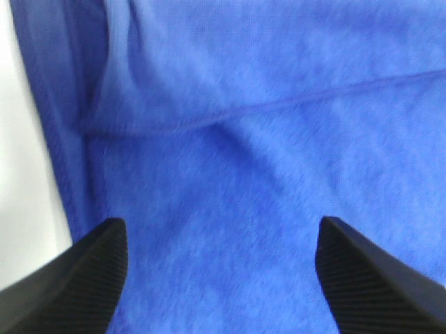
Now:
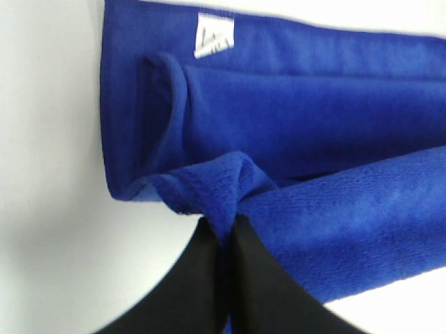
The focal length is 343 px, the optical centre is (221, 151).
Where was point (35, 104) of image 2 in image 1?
out of view
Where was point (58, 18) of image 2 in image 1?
out of view
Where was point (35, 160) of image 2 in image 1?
out of view
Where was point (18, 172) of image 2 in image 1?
out of view
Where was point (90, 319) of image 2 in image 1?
out of view
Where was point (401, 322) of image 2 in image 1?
out of view
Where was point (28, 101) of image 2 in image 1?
out of view
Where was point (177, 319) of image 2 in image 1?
on the gripper
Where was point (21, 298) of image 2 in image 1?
out of view
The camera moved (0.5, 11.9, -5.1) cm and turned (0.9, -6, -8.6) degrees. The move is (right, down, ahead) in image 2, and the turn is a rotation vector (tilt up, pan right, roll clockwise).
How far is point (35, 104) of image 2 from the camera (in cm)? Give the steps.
Match in image 1: out of view, so can't triangulate
Depth ≈ 18.6 cm
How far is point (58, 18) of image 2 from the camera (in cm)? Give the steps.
Match in image 1: out of view, so can't triangulate
Depth ≈ 19.1 cm
